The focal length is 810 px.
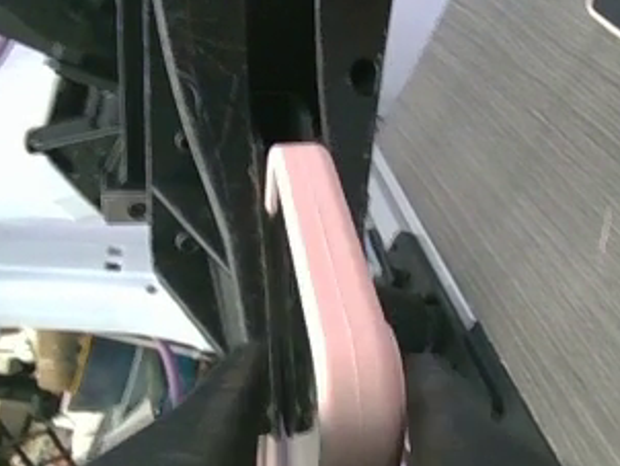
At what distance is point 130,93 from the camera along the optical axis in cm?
22.2

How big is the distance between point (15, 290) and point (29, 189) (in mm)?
114

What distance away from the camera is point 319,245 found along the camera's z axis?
129mm

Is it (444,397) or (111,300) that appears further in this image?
(111,300)

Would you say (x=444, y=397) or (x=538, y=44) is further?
(x=538, y=44)

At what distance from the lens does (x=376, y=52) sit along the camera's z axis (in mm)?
194

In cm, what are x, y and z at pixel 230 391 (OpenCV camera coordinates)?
(-1.1, 2.2, 11.4)

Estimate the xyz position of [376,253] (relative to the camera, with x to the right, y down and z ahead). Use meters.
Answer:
(0.051, 0.016, 0.608)

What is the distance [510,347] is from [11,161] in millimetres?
284

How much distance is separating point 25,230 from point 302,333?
0.330m

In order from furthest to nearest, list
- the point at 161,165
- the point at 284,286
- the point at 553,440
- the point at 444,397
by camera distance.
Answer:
the point at 553,440 > the point at 161,165 > the point at 284,286 > the point at 444,397

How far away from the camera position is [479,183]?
54.1cm

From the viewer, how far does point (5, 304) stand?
1.506ft

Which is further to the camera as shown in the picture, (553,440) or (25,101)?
(553,440)

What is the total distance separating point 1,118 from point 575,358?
11.71 inches

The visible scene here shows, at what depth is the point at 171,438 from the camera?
9.6 cm

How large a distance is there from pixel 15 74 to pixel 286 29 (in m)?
0.211

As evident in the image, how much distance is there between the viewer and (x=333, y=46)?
0.191 m

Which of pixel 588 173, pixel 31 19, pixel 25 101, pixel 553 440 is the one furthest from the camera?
pixel 588 173

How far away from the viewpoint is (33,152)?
335mm

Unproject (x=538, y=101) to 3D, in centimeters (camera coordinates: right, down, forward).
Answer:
(14.4, -8.2, 50.1)

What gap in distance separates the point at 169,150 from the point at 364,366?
0.118m

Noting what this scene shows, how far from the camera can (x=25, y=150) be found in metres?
0.340
